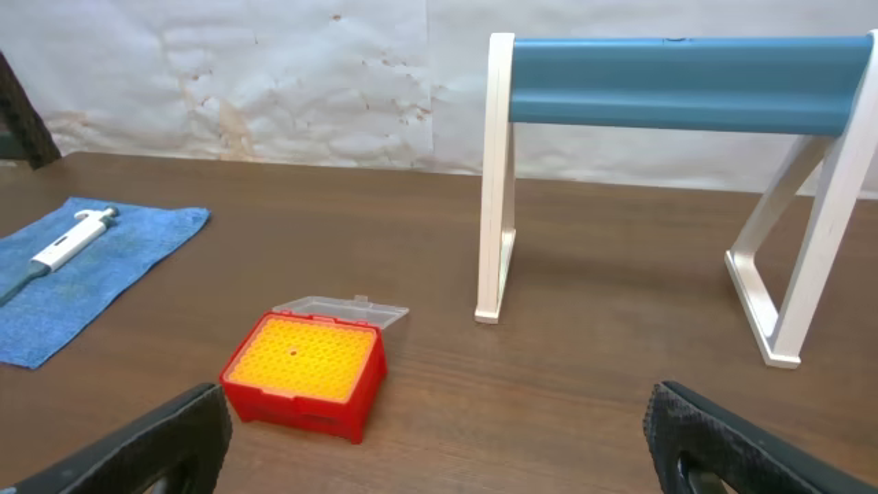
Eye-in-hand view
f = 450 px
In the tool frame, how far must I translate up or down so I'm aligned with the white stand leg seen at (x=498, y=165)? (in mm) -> down: 56
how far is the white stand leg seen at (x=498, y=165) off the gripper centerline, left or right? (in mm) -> right: 52
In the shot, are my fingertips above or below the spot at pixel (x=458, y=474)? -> above
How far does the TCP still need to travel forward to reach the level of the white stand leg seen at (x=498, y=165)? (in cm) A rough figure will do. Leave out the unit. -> 34
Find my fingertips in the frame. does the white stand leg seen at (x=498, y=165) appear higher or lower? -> higher
